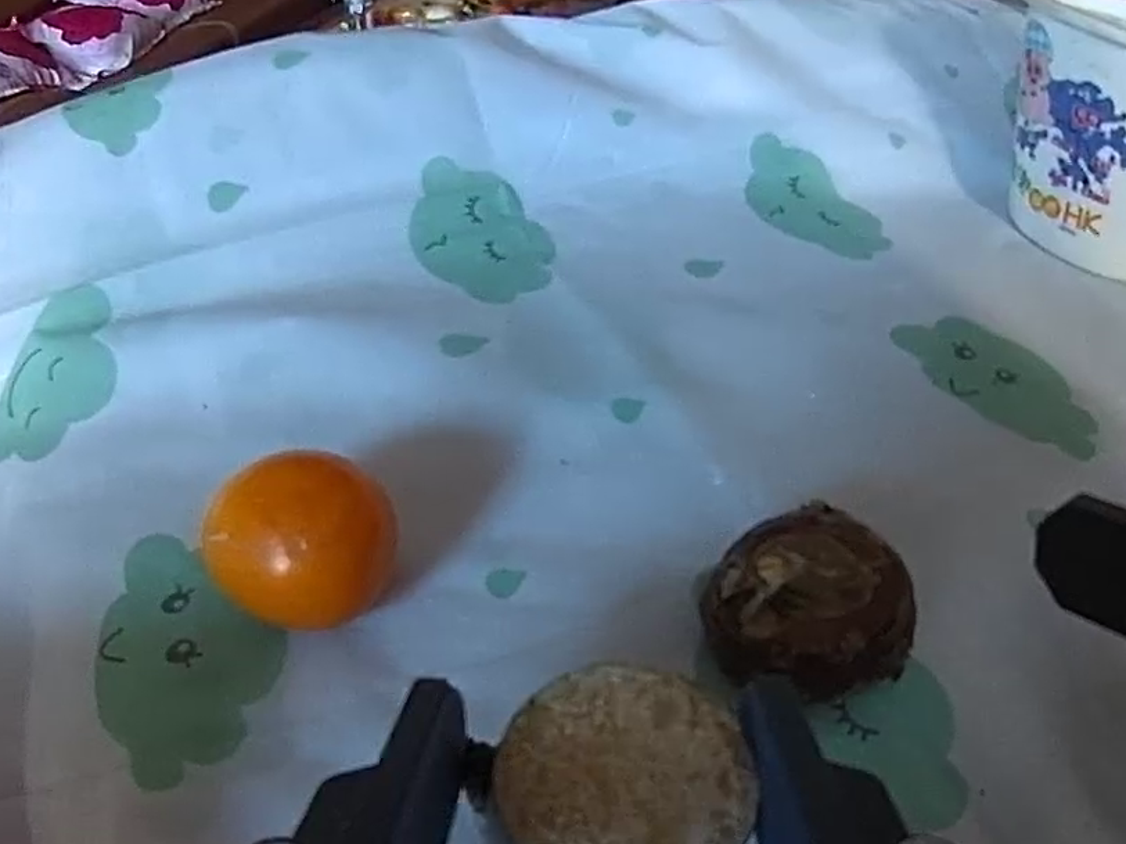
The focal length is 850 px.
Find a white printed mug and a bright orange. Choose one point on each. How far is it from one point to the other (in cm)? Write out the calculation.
White printed mug: at (1121, 135), depth ~ 23.1 cm
Bright orange: at (298, 539), depth ~ 14.8 cm
Difference across the image ~ 26.7 cm
Depth difference = 23.1 - 14.8 = 8.3 cm
Total distance = sqrt(difference across the image**2 + depth difference**2) = sqrt(26.7**2 + 8.3**2) = 28.0 cm
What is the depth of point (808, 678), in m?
0.141
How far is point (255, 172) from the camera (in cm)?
25.7
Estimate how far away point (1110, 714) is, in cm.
14.4
